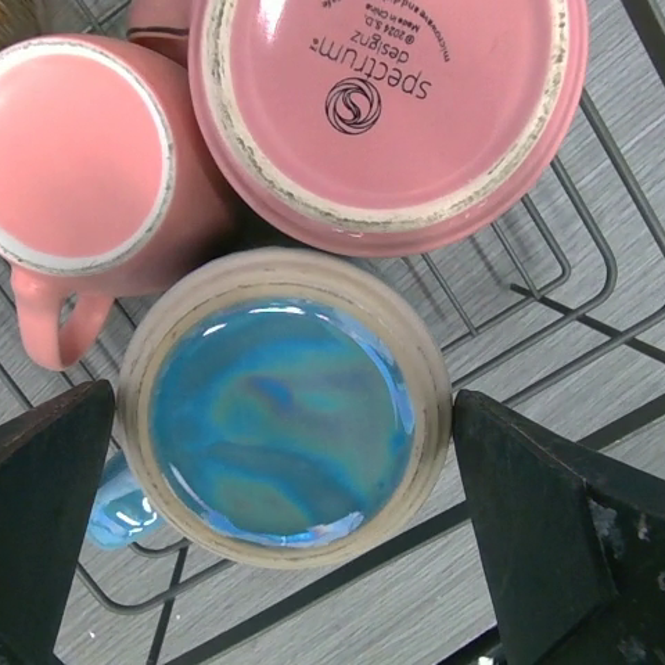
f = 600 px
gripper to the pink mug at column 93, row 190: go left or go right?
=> left
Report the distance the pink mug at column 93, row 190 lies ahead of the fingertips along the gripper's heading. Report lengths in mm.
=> about 39 millimeters
